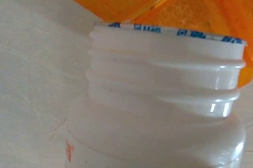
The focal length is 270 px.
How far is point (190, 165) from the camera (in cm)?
5.9
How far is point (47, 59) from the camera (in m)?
0.106
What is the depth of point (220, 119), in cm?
6.5
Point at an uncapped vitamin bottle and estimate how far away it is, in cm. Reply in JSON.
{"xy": [156, 149], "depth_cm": 5.8}
